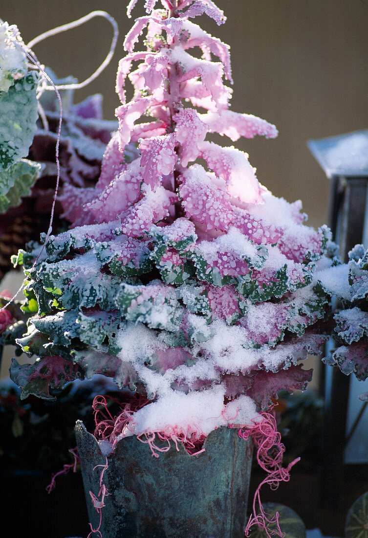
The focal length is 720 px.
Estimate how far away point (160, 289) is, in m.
0.579
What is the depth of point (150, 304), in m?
0.560
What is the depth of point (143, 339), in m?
0.583
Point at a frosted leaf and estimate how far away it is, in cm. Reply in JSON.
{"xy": [79, 281], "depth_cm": 58.5}
